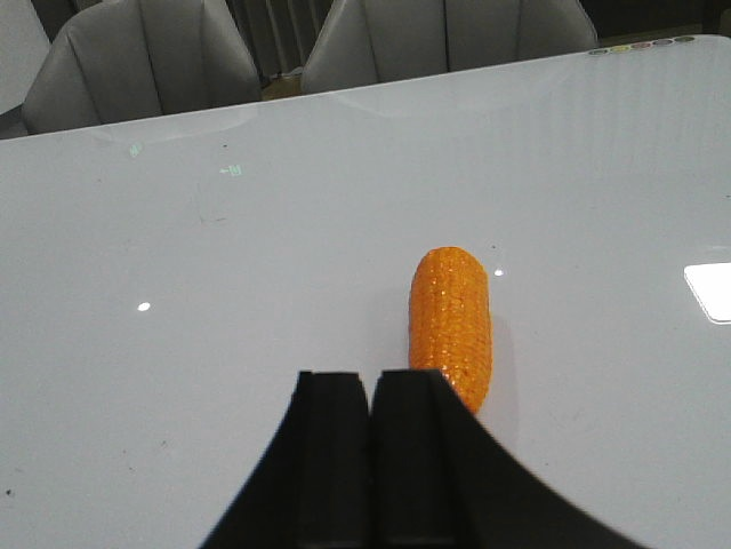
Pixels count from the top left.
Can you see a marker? No
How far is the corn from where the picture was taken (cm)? 30.7 cm
